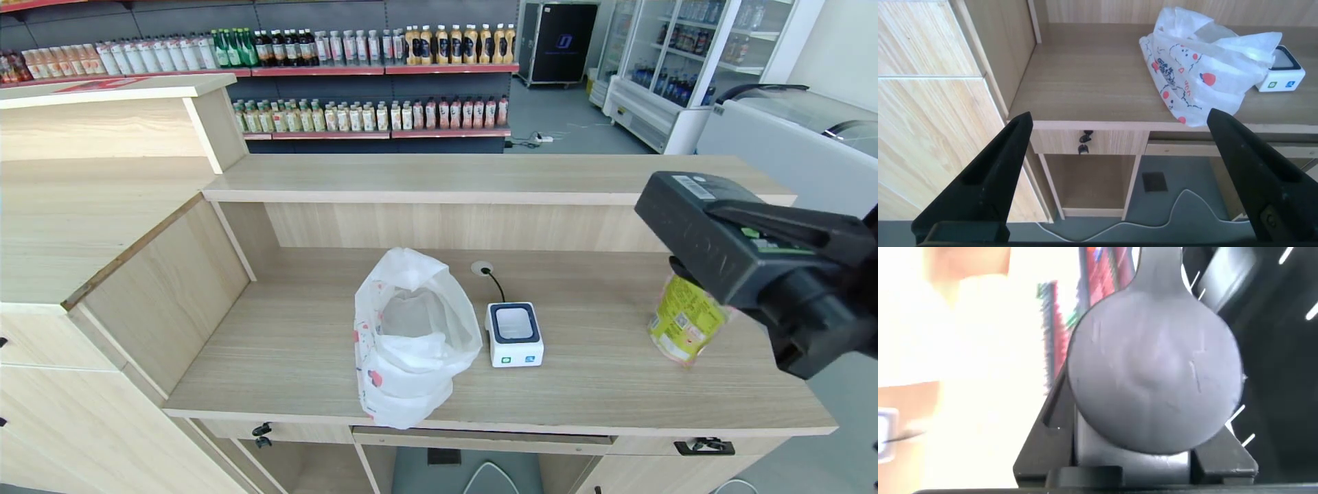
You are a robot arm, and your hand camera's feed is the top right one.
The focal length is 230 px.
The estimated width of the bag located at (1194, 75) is 24.1cm.
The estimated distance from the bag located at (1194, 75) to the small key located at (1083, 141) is 25.9cm.
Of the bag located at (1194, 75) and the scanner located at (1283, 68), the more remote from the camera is the scanner.
